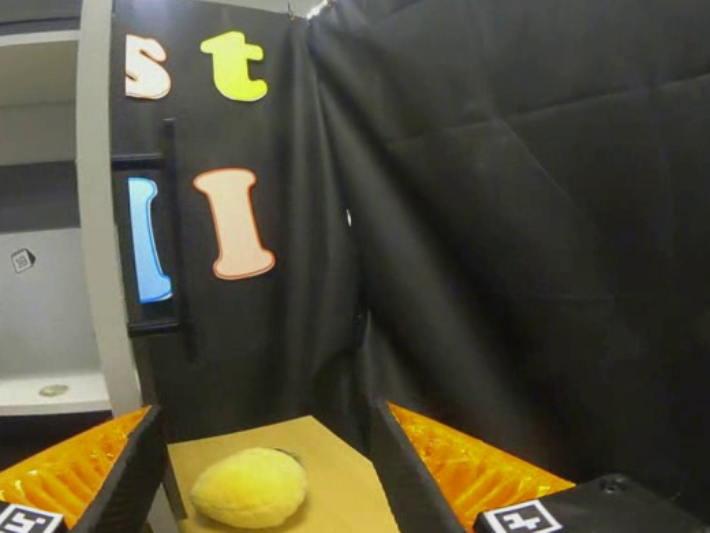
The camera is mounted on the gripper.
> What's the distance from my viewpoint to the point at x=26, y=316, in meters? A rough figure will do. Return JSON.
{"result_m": 0.53}
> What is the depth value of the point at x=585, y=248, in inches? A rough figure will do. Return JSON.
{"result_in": 29}
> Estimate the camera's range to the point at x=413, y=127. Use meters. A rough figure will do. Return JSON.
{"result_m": 1.02}
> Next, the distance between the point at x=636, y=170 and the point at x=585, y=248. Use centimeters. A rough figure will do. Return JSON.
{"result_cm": 19}
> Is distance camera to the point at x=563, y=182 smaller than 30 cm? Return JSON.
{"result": false}
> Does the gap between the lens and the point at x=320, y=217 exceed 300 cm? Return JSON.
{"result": false}
